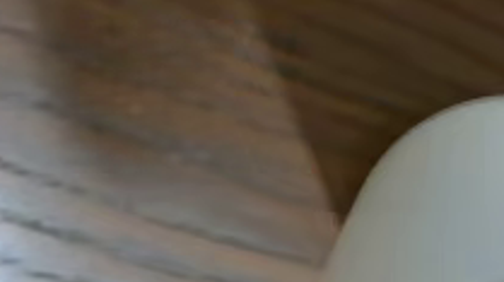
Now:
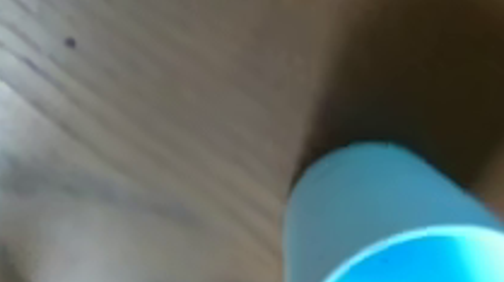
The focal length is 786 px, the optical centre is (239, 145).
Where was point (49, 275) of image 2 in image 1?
out of view
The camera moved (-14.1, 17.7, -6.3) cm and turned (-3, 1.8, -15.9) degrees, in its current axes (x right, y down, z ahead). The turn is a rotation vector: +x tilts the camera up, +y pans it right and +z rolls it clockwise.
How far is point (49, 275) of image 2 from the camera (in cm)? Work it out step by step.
Match in image 1: out of view, so can't triangulate
Depth ≈ 28.1 cm
